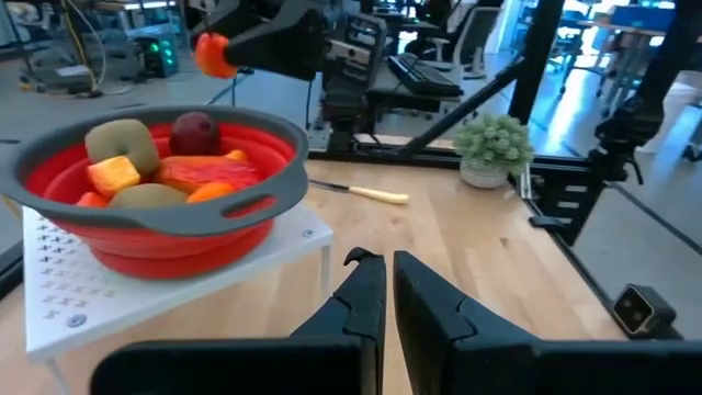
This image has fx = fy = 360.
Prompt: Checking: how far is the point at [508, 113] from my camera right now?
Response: around 72.4 cm

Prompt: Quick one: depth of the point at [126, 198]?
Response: around 22.1 cm

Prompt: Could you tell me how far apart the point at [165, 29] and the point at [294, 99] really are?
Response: around 243.4 cm

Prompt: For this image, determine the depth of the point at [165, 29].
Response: around 460.4 cm

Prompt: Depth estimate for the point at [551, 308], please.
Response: around 44.1 cm

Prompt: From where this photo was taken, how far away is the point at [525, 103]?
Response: around 70.8 cm

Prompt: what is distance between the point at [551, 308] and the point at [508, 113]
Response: around 42.9 cm

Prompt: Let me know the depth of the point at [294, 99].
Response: around 362.2 cm

